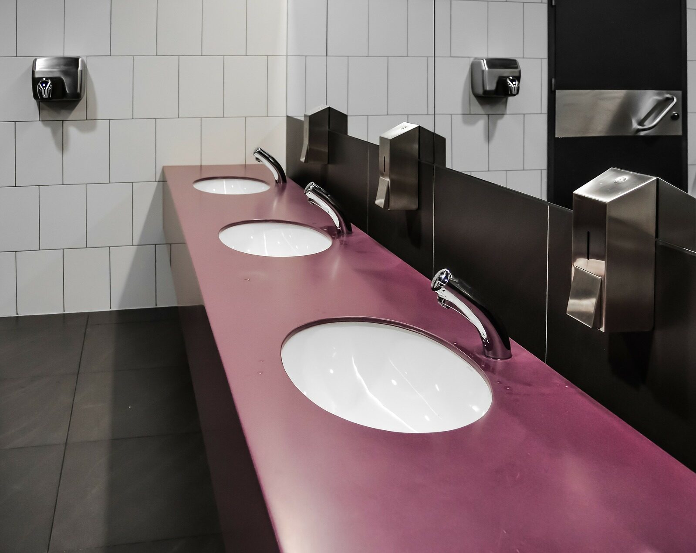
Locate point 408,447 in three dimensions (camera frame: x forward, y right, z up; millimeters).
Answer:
(818, 77, -215)

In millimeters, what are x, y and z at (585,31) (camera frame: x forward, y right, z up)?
(795, 291, 300)

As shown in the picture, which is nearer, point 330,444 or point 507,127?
point 330,444

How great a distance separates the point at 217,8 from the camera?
3.27 metres

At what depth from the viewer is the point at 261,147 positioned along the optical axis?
136 inches

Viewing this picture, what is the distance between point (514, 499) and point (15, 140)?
320 cm

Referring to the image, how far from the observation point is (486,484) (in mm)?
740

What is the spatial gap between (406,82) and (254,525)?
3.77 feet

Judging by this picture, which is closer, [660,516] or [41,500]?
[660,516]

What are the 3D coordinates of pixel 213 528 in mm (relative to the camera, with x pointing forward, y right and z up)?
(1775, -368, -691)

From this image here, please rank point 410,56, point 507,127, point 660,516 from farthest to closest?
point 410,56
point 507,127
point 660,516

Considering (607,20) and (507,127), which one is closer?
(607,20)

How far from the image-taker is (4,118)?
10.3ft

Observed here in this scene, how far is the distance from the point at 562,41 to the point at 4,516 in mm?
1802

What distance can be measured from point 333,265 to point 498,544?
43.2 inches

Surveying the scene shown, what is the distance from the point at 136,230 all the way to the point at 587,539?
3.15m

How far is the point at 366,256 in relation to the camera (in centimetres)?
177

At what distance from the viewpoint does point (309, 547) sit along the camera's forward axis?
625 millimetres

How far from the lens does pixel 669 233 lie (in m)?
0.80

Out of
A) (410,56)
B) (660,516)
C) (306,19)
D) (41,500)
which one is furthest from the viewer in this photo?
(306,19)

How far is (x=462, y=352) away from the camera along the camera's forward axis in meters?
1.10

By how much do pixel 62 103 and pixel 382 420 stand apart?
2.76m

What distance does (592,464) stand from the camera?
30.8 inches
